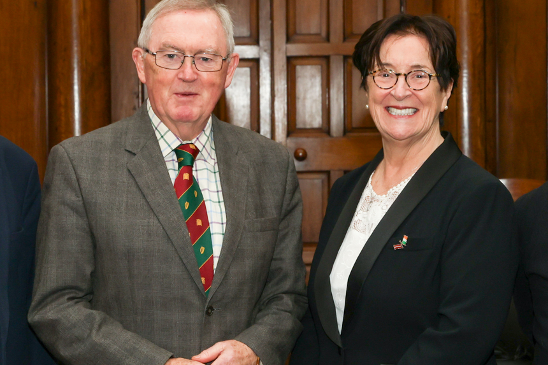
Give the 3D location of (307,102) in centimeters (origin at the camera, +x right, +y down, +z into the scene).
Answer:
(23, -55, 776)

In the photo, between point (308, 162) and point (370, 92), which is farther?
point (308, 162)

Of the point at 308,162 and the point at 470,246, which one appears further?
the point at 308,162

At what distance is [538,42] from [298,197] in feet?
17.4

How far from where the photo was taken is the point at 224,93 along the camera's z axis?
26.3 ft

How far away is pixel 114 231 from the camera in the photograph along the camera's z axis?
7.17 feet

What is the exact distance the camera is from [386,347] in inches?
86.5

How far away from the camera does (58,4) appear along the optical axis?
7114 millimetres

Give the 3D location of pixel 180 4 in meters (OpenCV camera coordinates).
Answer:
(-0.19, -0.36, 2.28)

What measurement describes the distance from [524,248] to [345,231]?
1.24ft

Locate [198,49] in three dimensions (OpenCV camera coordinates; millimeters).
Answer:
(-151, -266, 2251)

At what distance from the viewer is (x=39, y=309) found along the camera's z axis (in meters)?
2.18

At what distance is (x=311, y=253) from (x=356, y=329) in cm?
552

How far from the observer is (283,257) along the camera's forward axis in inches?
92.1

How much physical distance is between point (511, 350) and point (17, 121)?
3965 millimetres

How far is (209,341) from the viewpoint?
7.17 feet

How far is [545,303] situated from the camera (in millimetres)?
2261

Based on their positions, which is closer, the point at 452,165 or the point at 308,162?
the point at 452,165

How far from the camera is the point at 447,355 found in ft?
6.87

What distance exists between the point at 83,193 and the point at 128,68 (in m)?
5.47

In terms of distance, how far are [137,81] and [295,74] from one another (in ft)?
3.56
